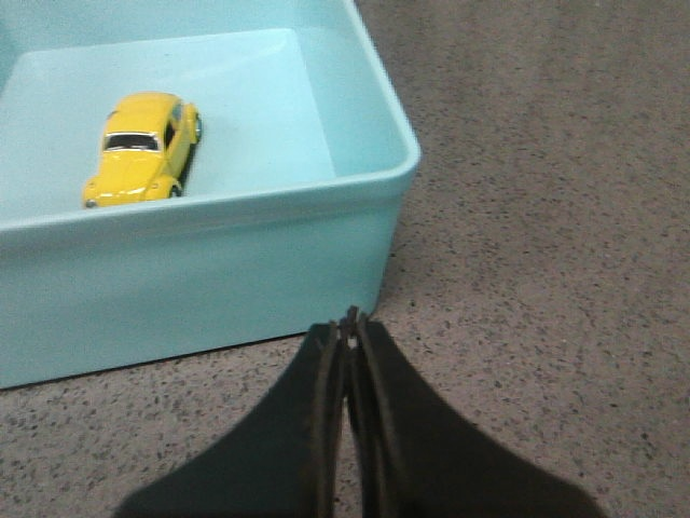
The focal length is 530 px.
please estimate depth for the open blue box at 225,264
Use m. 0.195
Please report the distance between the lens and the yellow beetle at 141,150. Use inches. 11.4
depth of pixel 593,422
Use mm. 225
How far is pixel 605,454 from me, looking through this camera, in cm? 21.6
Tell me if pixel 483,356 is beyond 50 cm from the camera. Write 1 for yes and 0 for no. 0
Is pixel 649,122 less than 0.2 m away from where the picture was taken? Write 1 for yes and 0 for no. 0
